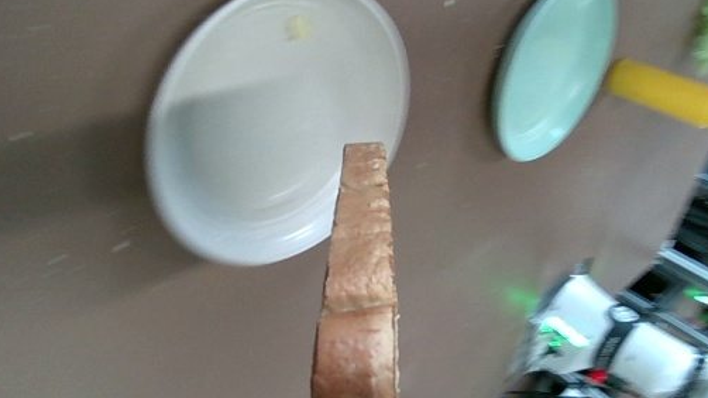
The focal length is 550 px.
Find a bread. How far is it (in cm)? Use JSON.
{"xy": [356, 349], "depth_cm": 12.0}
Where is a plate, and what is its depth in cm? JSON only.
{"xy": [294, 74], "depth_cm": 35.9}
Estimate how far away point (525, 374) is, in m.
1.114
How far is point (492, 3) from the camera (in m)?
0.482
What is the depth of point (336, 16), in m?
0.358
